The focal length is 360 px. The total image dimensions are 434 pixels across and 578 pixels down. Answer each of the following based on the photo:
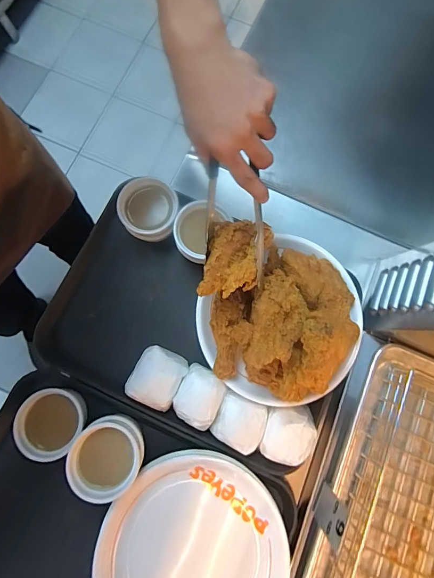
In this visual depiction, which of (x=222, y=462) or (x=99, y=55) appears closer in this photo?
(x=222, y=462)

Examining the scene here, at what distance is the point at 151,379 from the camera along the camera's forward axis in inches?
19.08

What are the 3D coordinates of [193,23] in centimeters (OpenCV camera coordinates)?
(-1.9, -22.3, 27.1)

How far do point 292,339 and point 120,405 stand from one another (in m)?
0.247

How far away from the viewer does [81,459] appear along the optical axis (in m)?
0.469

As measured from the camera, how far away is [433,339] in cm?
49.0

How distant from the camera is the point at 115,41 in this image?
1390 mm

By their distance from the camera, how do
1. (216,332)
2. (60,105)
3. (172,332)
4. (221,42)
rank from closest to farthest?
(221,42) < (216,332) < (172,332) < (60,105)

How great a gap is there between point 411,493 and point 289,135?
20.80 inches

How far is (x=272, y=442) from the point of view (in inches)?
19.15

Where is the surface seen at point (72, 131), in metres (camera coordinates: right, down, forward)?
(-0.580, -0.645, 1.377)

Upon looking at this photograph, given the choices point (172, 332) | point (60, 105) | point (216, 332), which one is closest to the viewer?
point (216, 332)

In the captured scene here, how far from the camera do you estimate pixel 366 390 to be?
508 mm

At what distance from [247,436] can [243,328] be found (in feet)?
0.452

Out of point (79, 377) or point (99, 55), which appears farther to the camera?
point (99, 55)

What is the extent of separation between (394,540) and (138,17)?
71.44 inches

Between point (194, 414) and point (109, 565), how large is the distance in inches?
7.35

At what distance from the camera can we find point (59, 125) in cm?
137.3

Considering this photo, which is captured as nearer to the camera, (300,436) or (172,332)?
(300,436)

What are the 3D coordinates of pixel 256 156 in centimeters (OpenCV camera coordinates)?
(3.8, -12.9, 32.5)

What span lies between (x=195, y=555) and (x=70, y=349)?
303 mm

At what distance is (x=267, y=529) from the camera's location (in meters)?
0.485

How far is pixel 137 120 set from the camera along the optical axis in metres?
1.378
